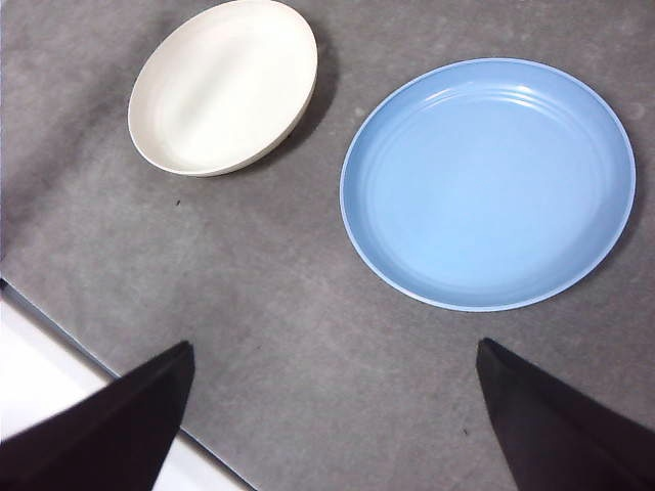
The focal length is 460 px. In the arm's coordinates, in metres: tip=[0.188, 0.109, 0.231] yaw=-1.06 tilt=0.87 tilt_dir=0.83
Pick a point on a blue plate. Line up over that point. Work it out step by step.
Blue plate: pixel (487, 176)
Going straight down, the gripper lands at: (443, 421)
Error right in the picture ≈ 0.050 m
Error up in the picture ≈ 0.170 m
Picture right, in the arm's axes = (cos(yaw), sin(yaw)) = (cos(-1.06), sin(-1.06)) = (0.489, -0.872)
Picture up, in the arm's axes = (-sin(yaw), cos(yaw)) = (0.872, 0.489)
Move = error right * picture right + error up * picture up = 0.050 * (0.489, -0.872) + 0.170 * (0.872, 0.489) = (0.173, 0.040) m
Goal = tip + move = (0.188, 0.109) + (0.173, 0.040) = (0.361, 0.149) m
Distance to move = sqrt(0.173^2 + 0.040^2) = 0.178 m
Lined up already (within 0.02 m)? 0.178 >= 0.02, so no
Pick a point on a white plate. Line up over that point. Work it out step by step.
White plate: pixel (223, 89)
Going straight down, the gripper lands at: (443, 421)
Error right in the picture ≈ -0.188 m
Error up in the picture ≈ 0.314 m
Picture right, in the arm's axes = (cos(yaw), sin(yaw)) = (cos(-1.06), sin(-1.06)) = (0.489, -0.872)
Picture up, in the arm's axes = (-sin(yaw), cos(yaw)) = (0.872, 0.489)
Move = error right * picture right + error up * picture up = -0.188 * (0.489, -0.872) + 0.314 * (0.872, 0.489) = (0.182, 0.317) m
Goal = tip + move = (0.188, 0.109) + (0.182, 0.317) = (0.370, 0.426) m
Distance to move = sqrt(0.182^2 + 0.317^2) = 0.366 m
Lined up already (within 0.02 m)? 0.366 >= 0.02, so no
